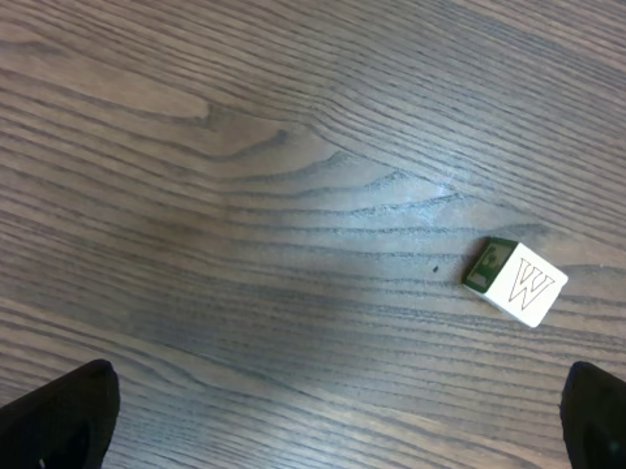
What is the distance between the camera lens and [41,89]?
206 mm

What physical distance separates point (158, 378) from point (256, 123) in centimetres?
13.7

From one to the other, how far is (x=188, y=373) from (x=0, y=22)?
18.9 cm

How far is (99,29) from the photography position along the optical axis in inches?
8.11

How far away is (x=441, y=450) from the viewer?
0.226m

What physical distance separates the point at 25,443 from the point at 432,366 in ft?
0.629

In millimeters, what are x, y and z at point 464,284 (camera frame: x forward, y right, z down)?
(215, 79, 26)

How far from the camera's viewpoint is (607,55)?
0.217 m

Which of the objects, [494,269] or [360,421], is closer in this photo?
[494,269]

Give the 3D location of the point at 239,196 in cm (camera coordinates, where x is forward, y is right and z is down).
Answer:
(21.3, -3.6, -1.9)

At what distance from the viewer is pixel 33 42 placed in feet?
0.672

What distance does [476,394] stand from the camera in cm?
22.5

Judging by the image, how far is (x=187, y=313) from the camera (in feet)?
0.706

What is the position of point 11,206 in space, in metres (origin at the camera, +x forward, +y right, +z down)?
(0.208, -0.144, -0.013)

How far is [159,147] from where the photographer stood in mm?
210

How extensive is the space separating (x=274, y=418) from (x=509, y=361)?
0.425ft

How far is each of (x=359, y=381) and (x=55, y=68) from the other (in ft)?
0.705

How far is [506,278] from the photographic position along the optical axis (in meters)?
0.190

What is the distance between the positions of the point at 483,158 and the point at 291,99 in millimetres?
103

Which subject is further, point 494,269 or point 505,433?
point 505,433

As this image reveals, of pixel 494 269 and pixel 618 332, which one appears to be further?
pixel 618 332
